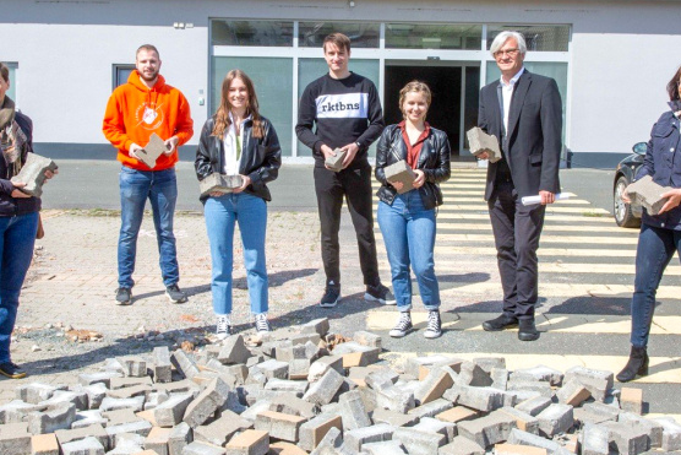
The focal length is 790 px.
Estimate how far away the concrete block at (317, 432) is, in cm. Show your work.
Edge pixels: (297, 444), (339, 415)
Real size ≈ 25.1 cm
Apparent size = √((339 - 297)² + (444 - 415)²) = 51 px
Depth = focal length · real size / apparent size = 790 · 25.1 / 51 = 388.8 cm
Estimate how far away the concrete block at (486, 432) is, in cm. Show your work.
Edge pixels: (459, 435), (514, 418)
Real size ≈ 28.7 cm
Apparent size = √((514 - 459)² + (435 - 418)²) = 58 px
Depth = focal length · real size / apparent size = 790 · 28.7 / 58 = 390.9 cm
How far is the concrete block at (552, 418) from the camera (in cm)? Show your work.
Edge pixels: (536, 420), (574, 420)
Real size ≈ 19.8 cm
Apparent size = 574 - 536 = 38 px
Depth = focal length · real size / apparent size = 790 · 19.8 / 38 = 411.6 cm
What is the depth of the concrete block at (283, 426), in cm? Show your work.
Edge pixels: (254, 422), (299, 429)
Real size ≈ 22.5 cm
Apparent size = √((299 - 254)² + (429 - 422)²) = 46 px
Depth = focal length · real size / apparent size = 790 · 22.5 / 46 = 386.4 cm
